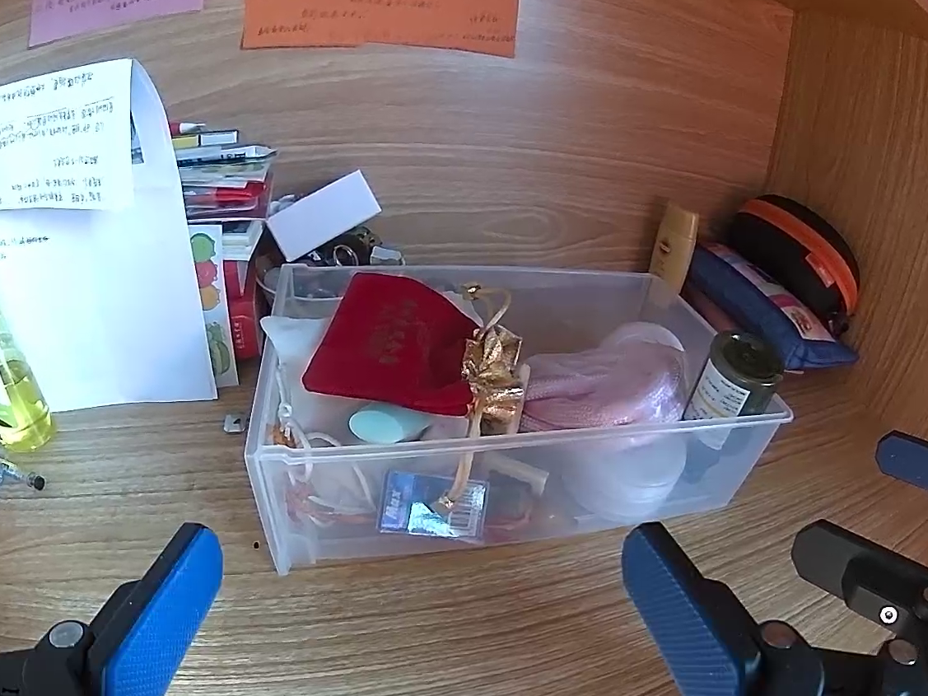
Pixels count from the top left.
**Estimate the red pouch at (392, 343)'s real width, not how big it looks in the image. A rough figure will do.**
6 centimeters

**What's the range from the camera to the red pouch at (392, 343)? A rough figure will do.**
20 centimeters

